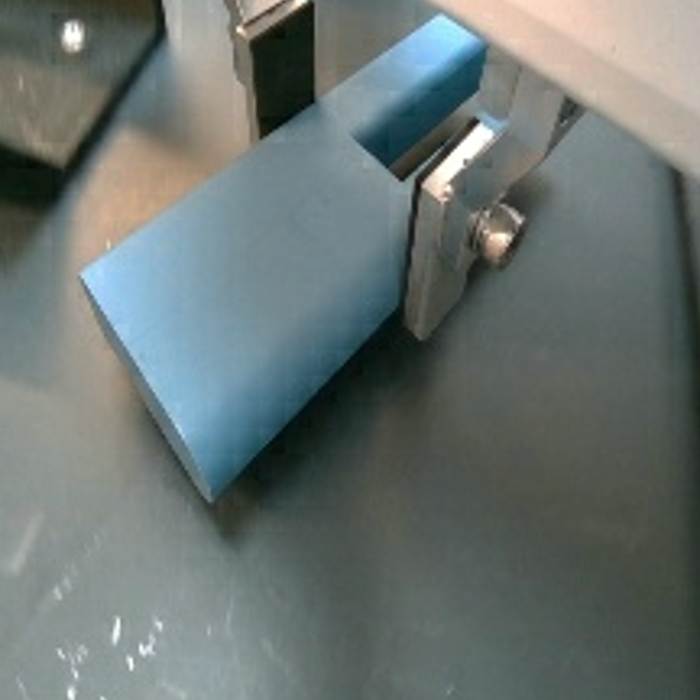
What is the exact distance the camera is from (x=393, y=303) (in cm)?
13.8

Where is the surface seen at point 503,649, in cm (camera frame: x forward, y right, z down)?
(11.8, 3.5, 5.1)

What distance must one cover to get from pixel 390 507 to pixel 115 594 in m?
0.067

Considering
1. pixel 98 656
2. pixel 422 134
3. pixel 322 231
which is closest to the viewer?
pixel 98 656

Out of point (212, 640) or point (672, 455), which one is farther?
point (672, 455)

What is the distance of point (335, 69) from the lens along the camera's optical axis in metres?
0.208

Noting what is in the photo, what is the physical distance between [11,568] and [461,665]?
0.345ft

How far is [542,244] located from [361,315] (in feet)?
0.259

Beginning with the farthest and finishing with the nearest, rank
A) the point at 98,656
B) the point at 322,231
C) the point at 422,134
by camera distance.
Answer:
1. the point at 422,134
2. the point at 322,231
3. the point at 98,656

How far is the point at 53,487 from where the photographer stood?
124mm

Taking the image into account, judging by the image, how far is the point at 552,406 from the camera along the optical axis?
146 mm

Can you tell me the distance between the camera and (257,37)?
137 millimetres

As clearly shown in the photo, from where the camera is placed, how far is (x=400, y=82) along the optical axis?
164 mm

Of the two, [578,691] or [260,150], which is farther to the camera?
[260,150]

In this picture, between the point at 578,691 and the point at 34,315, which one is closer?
the point at 578,691

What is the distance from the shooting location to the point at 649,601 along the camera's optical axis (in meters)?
0.125

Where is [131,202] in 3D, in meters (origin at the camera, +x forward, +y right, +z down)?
(0.168, -0.075, -0.038)

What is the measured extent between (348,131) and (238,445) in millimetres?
79

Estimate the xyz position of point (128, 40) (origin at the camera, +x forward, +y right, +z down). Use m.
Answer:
(0.196, -0.090, -0.094)

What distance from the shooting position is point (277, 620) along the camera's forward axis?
0.116 m

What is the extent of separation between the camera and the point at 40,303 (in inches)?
5.81

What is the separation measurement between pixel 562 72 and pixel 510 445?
8.7 centimetres

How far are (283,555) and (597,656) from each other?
0.074 m
